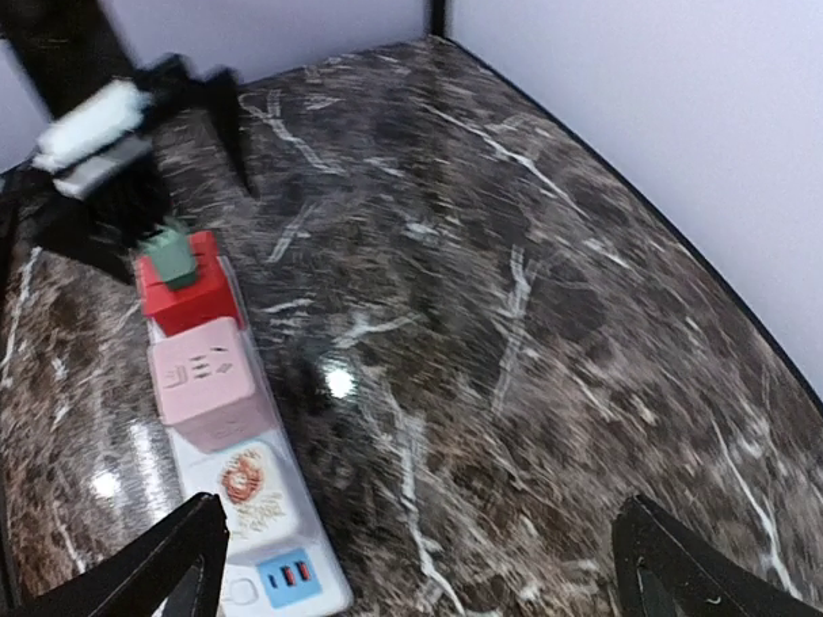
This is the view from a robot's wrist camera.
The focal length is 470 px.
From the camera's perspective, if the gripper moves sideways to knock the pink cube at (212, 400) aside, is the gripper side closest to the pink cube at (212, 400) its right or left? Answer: left
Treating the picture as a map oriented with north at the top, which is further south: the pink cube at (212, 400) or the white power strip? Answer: the white power strip
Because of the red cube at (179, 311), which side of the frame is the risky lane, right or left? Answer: left
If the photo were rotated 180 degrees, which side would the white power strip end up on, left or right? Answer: right
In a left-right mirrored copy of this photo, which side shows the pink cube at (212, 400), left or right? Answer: right
